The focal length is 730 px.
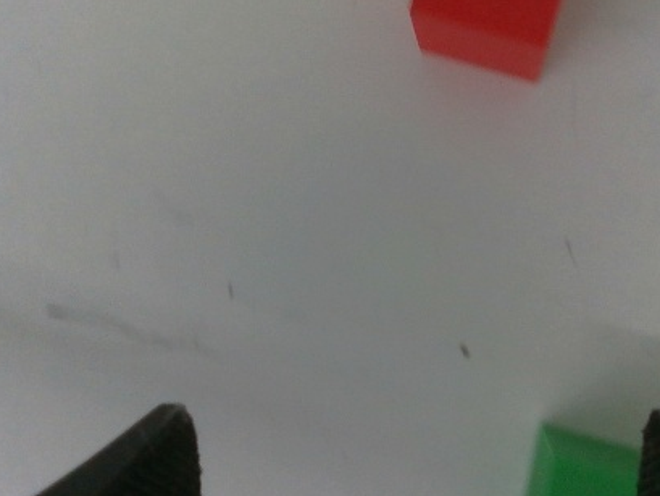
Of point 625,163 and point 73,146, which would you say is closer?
point 625,163

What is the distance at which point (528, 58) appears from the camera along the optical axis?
0.891ft

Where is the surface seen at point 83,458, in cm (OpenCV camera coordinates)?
(-10.7, 9.2, 32.7)

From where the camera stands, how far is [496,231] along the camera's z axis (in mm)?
292

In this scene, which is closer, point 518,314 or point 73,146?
point 518,314

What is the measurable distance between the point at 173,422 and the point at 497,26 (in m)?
0.203

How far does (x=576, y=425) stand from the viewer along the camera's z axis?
0.292m

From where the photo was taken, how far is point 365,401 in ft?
0.997

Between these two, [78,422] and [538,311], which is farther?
[78,422]

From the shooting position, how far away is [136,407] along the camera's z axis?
321mm

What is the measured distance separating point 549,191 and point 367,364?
4.04 inches

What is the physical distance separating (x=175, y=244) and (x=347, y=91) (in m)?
0.098

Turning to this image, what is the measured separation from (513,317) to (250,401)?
0.379 ft

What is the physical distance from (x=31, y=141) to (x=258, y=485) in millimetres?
178

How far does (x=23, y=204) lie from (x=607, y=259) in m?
0.249

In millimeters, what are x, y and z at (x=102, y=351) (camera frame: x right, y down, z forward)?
(-98, 45, 324)

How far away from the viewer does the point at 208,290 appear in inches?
12.38

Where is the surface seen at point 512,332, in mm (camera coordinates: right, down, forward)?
(74, 34, 292)

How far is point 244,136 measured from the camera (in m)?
0.311

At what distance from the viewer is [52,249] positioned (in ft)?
1.072

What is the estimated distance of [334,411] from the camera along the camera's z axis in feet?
1.003
